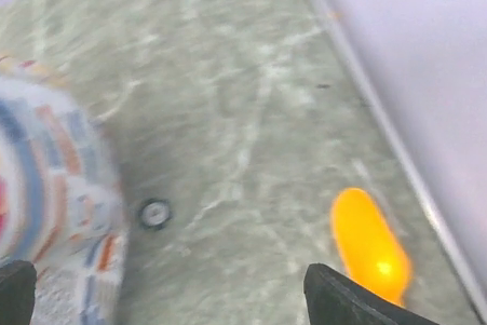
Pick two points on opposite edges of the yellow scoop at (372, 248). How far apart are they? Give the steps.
True span ≈ 6.2 cm
Edge pixels: (344, 266), (394, 236)
Span in pixels = √((394 - 344)² + (266 - 236)²) = 58 px
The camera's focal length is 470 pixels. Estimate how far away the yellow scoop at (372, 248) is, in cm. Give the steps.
Distance = focal length · true span / span in pixels = 470 · 6.2 / 58 = 50.2 cm
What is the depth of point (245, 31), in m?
0.596
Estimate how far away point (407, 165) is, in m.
0.533
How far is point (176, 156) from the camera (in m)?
0.567
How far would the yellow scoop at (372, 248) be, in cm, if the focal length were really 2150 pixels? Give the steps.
Distance = focal length · true span / span in pixels = 2150 · 6.2 / 58 = 229.8 cm
